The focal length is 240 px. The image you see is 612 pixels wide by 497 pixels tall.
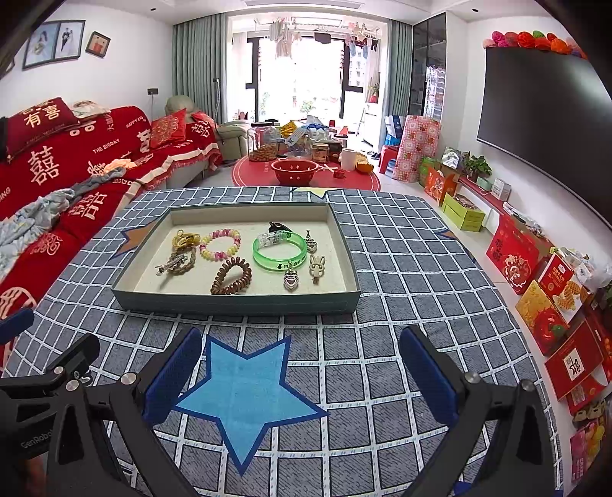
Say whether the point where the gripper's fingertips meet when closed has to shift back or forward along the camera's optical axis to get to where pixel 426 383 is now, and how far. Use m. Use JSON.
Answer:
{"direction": "back", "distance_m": 0.055}

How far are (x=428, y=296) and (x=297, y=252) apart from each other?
0.191 m

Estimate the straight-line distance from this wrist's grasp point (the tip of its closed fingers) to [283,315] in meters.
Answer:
0.122

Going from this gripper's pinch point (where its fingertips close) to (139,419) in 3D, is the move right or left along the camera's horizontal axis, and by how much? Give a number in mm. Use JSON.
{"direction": "left", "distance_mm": 46}

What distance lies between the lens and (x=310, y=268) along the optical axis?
11.83 inches

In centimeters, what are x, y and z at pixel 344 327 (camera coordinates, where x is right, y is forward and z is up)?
(4.7, 23.7, -6.9)

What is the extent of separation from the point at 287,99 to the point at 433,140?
10.078 feet

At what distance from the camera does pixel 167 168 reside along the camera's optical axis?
1313mm

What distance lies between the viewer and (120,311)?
23.3 cm

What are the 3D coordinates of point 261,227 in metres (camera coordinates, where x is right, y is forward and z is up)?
(-0.062, 0.384, 0.056)

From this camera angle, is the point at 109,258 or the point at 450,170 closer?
the point at 109,258

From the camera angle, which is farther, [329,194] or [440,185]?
[440,185]

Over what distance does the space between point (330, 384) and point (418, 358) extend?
0.128 metres

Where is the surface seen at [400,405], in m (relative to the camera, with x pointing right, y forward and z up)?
(0.089, 0.166, -0.128)

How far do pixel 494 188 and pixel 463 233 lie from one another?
0.581m

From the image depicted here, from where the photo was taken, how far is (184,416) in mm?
152

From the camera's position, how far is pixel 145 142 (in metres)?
1.625

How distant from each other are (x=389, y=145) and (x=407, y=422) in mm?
3037

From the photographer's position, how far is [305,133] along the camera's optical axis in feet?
3.979

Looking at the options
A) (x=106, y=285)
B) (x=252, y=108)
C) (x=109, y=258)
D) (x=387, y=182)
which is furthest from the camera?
(x=252, y=108)

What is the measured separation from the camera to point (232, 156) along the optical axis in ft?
7.698

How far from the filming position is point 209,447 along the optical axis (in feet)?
0.439

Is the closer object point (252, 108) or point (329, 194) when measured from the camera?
point (329, 194)

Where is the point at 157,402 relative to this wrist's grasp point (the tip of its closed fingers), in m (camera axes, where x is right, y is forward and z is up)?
(-0.050, -0.070, -0.012)

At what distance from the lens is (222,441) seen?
5.51 inches

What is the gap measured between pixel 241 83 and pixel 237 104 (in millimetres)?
522

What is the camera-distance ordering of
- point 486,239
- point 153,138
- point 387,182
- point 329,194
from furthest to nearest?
point 387,182 → point 153,138 → point 486,239 → point 329,194
